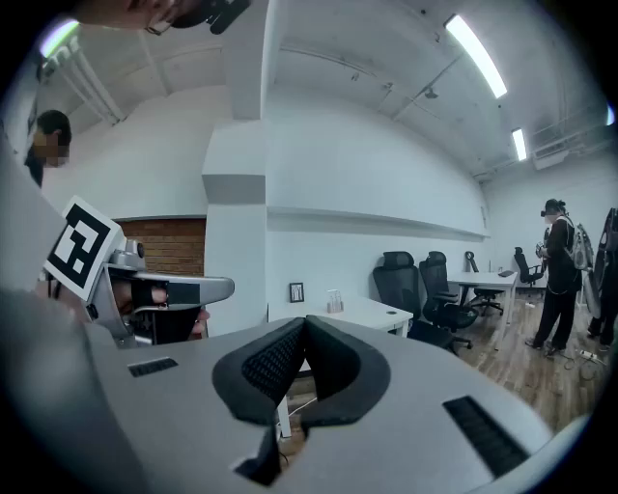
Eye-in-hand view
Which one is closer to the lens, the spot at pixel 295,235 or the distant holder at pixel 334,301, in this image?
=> distant holder at pixel 334,301
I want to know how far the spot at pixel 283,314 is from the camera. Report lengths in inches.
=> 32.8
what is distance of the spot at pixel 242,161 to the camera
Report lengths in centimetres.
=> 81.3
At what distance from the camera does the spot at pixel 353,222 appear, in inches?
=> 52.7
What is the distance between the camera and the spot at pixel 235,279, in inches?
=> 34.2
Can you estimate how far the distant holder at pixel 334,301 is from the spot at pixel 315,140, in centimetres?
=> 134.6
